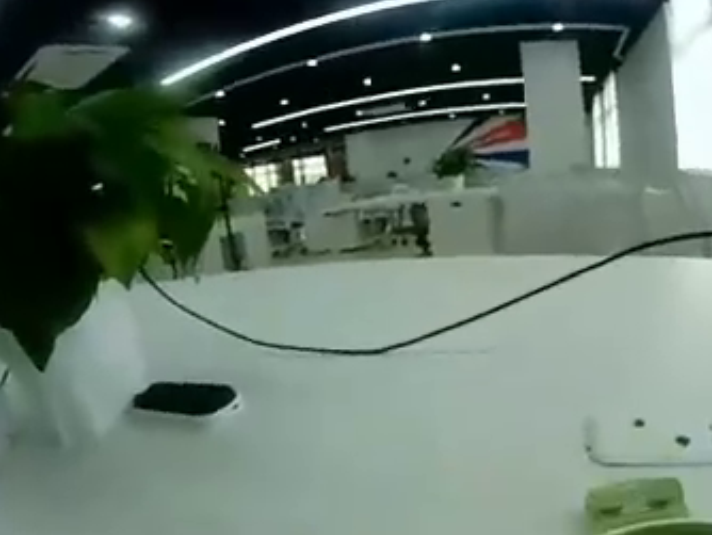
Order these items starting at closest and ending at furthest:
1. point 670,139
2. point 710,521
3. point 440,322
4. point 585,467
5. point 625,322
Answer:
point 710,521 < point 585,467 < point 625,322 < point 440,322 < point 670,139

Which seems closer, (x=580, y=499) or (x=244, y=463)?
(x=580, y=499)

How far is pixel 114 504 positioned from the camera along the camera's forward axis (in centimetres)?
25.3

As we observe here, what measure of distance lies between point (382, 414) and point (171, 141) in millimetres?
258

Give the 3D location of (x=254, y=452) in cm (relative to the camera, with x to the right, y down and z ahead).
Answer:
(-7.6, 12.6, 29.6)

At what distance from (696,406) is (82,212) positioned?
0.453m

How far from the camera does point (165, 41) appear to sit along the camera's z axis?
375.5 cm

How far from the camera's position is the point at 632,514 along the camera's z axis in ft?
0.523

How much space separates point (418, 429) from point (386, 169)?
541.4cm

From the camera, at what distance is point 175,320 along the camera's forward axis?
0.724m

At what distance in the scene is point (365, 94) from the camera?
5.387 meters

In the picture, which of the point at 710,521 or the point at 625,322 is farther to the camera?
the point at 625,322

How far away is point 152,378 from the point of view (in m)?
0.474

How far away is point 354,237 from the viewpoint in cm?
485.6

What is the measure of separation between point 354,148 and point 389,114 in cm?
59.8

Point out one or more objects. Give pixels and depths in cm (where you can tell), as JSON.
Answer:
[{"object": "potted plant", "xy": [39, 244]}, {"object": "black cable", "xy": [435, 333]}, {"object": "white table", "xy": [276, 510], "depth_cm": 23.0}]

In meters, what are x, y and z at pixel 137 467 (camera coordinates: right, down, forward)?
(-0.176, 0.141, 0.295)

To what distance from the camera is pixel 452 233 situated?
2.864m
